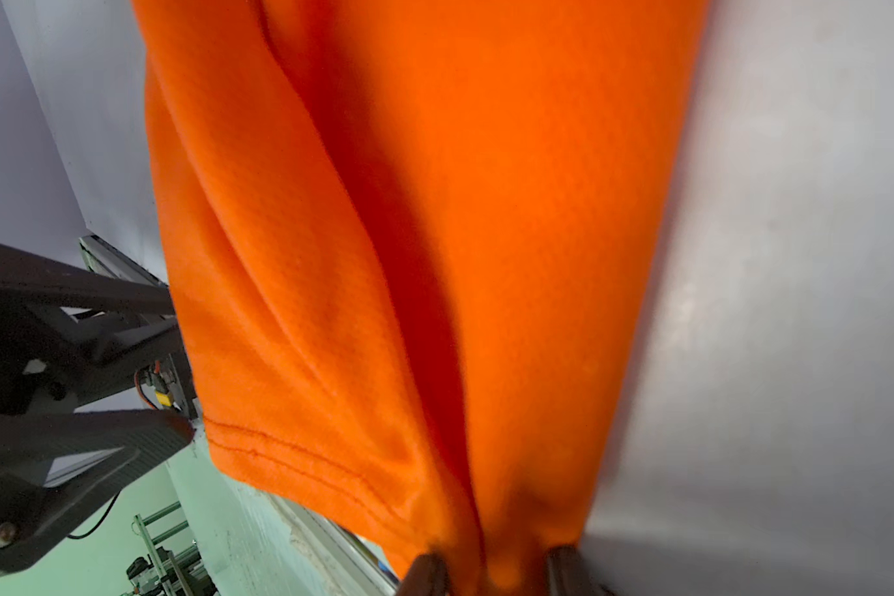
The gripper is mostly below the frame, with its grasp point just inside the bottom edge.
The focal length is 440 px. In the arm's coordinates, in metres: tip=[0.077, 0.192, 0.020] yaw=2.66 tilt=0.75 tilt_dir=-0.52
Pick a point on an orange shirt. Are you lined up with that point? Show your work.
Orange shirt: at (415, 113)
Spot straight below the gripper: (495, 576)
Error right in the picture ≈ -0.014 m
Error up in the picture ≈ 0.085 m
Picture right, in the arm's axes = (cos(yaw), sin(yaw)) = (cos(2.66), sin(2.66)) = (-0.886, 0.463)
Picture up, in the arm's axes = (-sin(yaw), cos(yaw)) = (-0.463, -0.886)
Move = error right * picture right + error up * picture up = -0.014 * (-0.886, 0.463) + 0.085 * (-0.463, -0.886) = (-0.027, -0.082) m
Target = tip + move = (0.077, 0.192) + (-0.027, -0.082) = (0.050, 0.110) m
Length of the move = sqrt((-0.027)^2 + (-0.082)^2) = 0.086 m
Lined up (within 0.02 m)? 0.086 >= 0.02, so no
